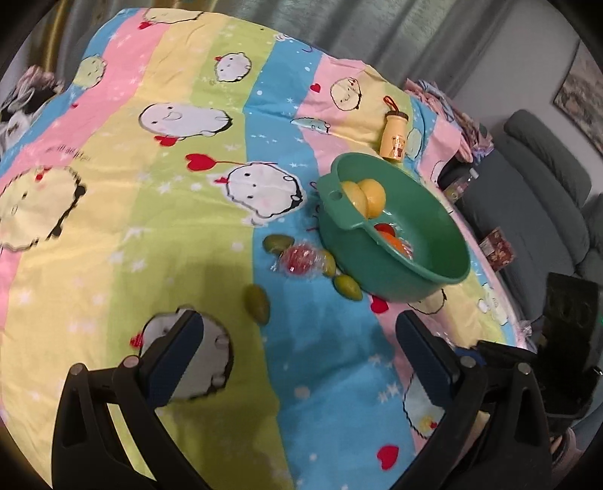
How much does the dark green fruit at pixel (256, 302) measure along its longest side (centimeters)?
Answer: 2.9 cm
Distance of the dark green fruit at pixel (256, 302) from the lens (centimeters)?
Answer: 16.8 cm
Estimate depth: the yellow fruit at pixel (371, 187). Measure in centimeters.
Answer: 29.4 cm
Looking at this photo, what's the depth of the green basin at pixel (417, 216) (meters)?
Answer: 0.327 m
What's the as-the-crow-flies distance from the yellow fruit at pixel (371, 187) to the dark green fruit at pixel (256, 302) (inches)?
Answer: 8.5 in
